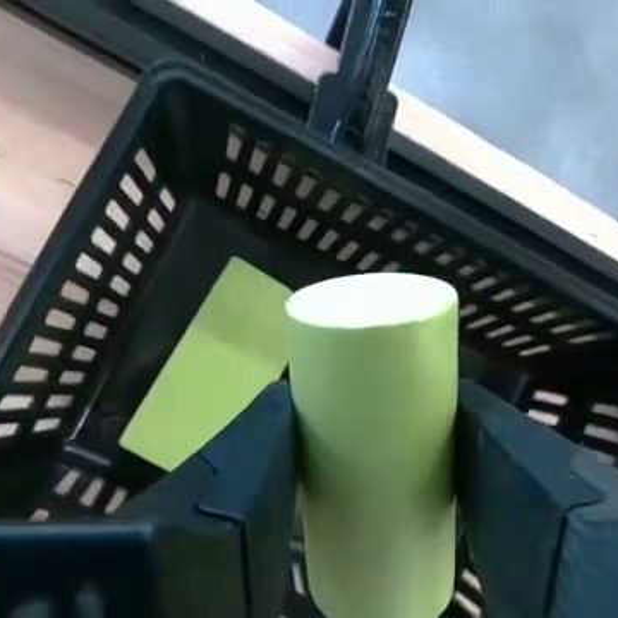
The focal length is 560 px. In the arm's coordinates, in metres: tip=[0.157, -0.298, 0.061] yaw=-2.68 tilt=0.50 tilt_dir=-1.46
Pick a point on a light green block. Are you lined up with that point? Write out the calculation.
Light green block: pixel (227, 359)
Spot straight below the gripper: (373, 403)
Error right in the image: about -0.027 m
Error up in the image: about 0.010 m
Image right, in the arm's axes = (cos(yaw), sin(yaw)) = (cos(-2.68), sin(-2.68)) = (-0.895, -0.445)
Image up, in the arm's axes = (-sin(yaw), cos(yaw)) = (0.445, -0.895)
Move = error right * image right + error up * image up = -0.027 * (-0.895, -0.445) + 0.010 * (0.445, -0.895) = (0.029, 0.003) m
Goal = tip + move = (0.157, -0.298) + (0.029, 0.003) = (0.186, -0.295) m
Distance to move = sqrt(0.029^2 + 0.003^2) = 0.029 m
Lined up (within 0.02 m)? 0.029 >= 0.02, so no
